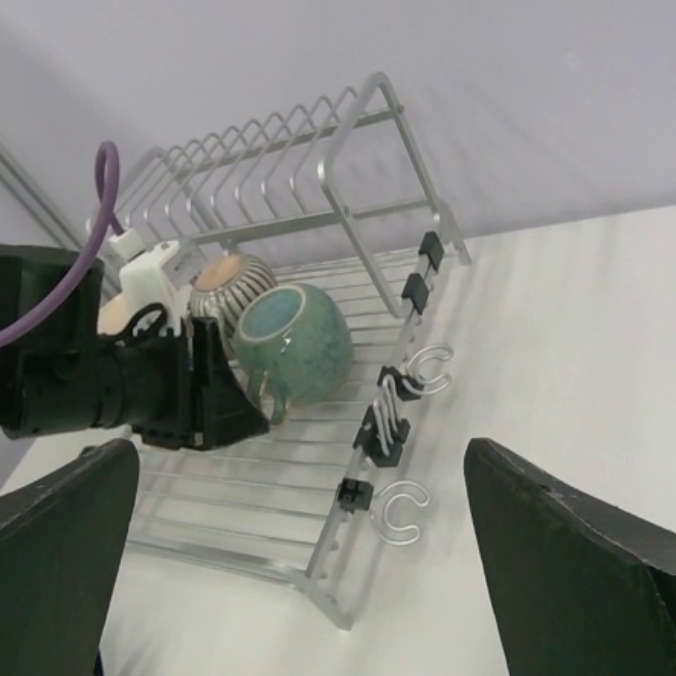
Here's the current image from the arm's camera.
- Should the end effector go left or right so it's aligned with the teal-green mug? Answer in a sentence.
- Compared with the jaws, the teal-green mug is off to the left.
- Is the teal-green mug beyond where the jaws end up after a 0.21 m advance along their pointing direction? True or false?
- True
